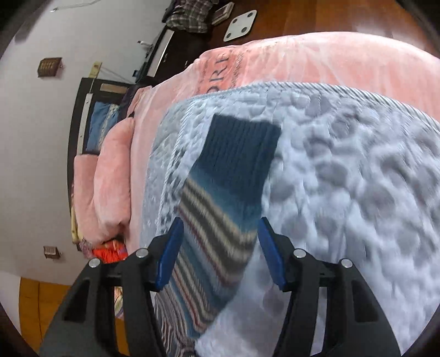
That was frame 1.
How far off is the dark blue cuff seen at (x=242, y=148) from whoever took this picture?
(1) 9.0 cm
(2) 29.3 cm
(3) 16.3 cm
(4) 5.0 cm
(3) 16.3 cm
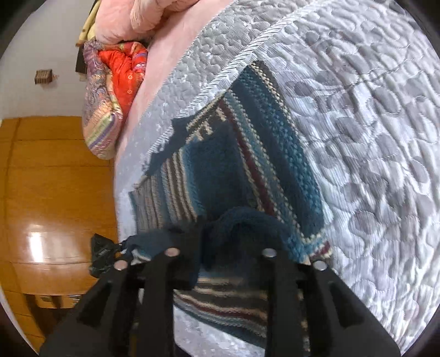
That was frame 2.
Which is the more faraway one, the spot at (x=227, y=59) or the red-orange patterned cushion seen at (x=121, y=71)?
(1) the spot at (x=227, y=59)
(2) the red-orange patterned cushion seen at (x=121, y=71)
(2) the red-orange patterned cushion seen at (x=121, y=71)
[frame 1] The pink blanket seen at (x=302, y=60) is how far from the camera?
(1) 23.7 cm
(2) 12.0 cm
(2) 12.0 cm
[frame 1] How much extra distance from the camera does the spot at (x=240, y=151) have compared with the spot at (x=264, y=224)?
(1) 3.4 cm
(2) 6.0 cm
(2) 6.0 cm
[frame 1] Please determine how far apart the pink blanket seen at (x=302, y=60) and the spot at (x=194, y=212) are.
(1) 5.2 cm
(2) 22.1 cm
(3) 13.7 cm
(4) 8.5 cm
(2) 22.1 cm
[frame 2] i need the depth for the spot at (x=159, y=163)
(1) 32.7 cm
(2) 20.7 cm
(1) 32.7 cm
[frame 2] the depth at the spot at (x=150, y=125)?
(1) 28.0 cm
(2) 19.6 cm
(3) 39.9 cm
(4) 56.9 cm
(3) 39.9 cm
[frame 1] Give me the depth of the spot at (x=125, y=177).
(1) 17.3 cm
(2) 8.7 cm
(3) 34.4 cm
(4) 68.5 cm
(4) 68.5 cm
